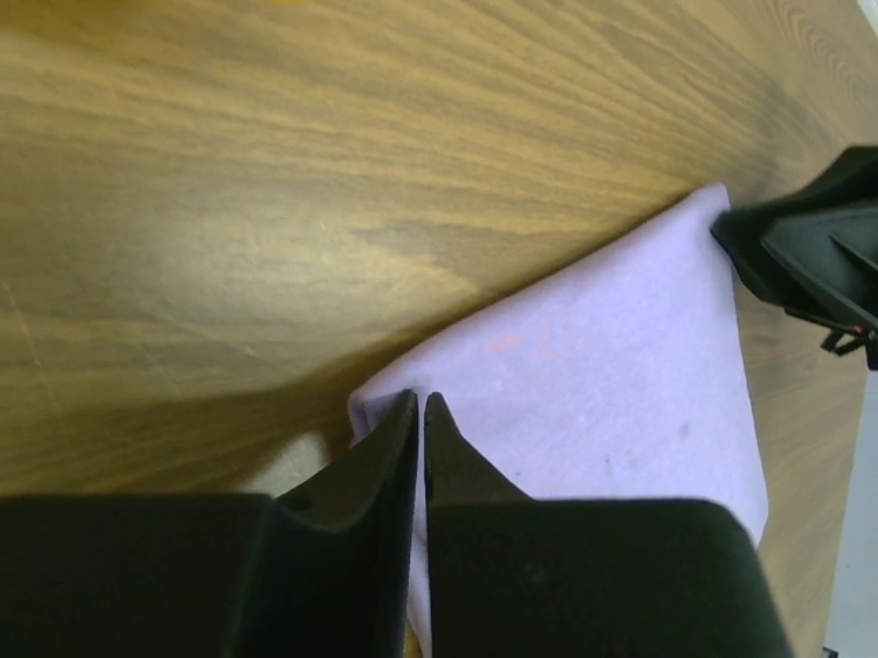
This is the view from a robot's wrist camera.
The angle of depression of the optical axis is 48 degrees.
